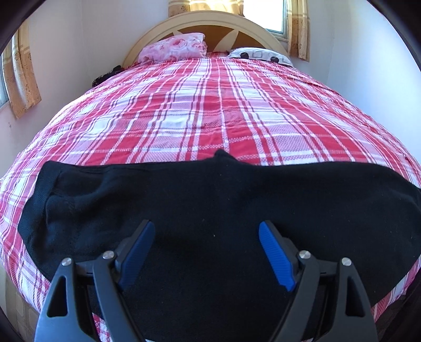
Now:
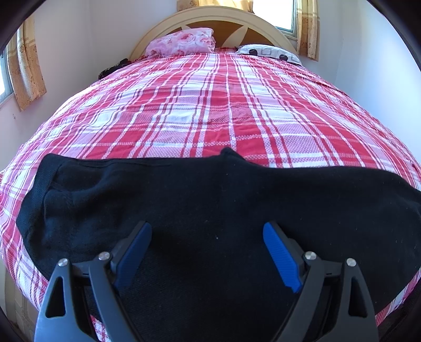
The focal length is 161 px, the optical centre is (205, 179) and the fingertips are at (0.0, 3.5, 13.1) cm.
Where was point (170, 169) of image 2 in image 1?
[167, 172]
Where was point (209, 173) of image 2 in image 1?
[203, 175]
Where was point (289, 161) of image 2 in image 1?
[280, 159]
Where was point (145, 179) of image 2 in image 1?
[143, 182]
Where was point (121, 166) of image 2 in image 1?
[121, 171]
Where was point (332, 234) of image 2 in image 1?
[324, 226]
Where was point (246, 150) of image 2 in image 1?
[238, 151]
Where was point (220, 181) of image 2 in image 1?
[214, 181]
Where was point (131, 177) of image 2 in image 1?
[131, 181]
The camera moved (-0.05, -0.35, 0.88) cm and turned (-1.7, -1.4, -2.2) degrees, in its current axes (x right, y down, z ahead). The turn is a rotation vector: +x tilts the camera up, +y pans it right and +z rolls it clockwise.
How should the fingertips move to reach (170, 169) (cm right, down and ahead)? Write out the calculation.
Same point in image 1: (167, 172)
Lens distortion: small
Without the rotation = (167, 172) rotated by (1.7, 1.4, 2.2) degrees = (171, 166)
Disparity in y = 166 − 169 = -3 px, too small to triangulate
Depth by eye ≈ 14.7 cm
Right of the camera = (x − centre x) × depth / focal length = (170 − 205) × 14.7 / 161 = -3.2 cm
Down from the camera = (y − centre y) × depth / focal length = (169 − 179) × 14.7 / 161 = -0.9 cm
Offset = (right, down, depth) − fingertips = (-3.2, -0.9, 14.7) − (0.0, 3.5, 13.1) = (-3.2, -4.4, 1.6) cm
Between the fingers? no
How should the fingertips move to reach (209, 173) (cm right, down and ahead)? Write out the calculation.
Same point in image 1: (203, 175)
Lens distortion: small
Without the rotation = (203, 175) rotated by (1.7, 1.4, 2.2) degrees = (207, 170)
Disparity in y = 170 − 173 = -3 px, too small to triangulate
Depth by eye ≈ 14.2 cm
Right of the camera = (x − centre x) × depth / focal length = (209 − 205) × 14.2 / 161 = 0.4 cm
Down from the camera = (y − centre y) × depth / focal length = (173 − 179) × 14.2 / 161 = -0.5 cm
Offset = (right, down, depth) − fingertips = (0.4, -0.5, 14.2) − (0.0, 3.5, 13.1) = (0.4, -4.0, 1.1) cm
Between the fingers? no
